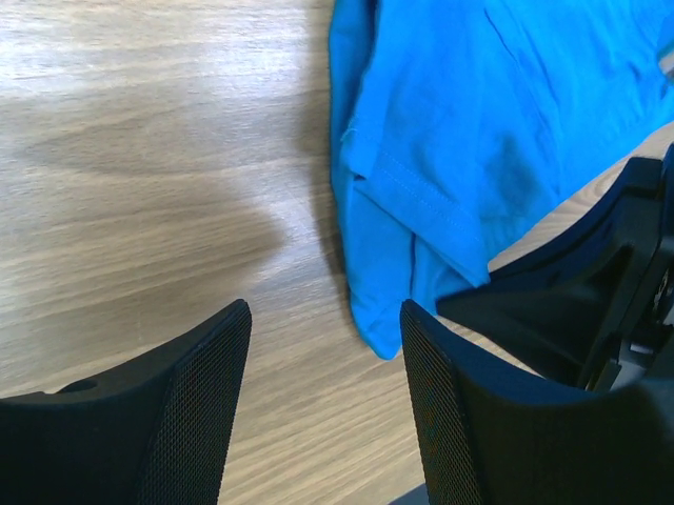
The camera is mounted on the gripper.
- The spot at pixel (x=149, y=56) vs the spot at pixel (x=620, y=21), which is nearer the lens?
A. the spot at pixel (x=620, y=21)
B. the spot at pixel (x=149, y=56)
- B
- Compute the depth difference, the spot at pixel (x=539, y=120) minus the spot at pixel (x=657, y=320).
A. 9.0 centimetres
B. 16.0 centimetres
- A
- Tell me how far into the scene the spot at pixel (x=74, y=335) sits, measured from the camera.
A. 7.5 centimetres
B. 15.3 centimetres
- B
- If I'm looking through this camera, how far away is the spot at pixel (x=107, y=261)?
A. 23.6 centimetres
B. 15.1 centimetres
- B
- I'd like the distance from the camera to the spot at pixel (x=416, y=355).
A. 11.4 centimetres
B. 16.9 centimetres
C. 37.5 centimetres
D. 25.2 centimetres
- A
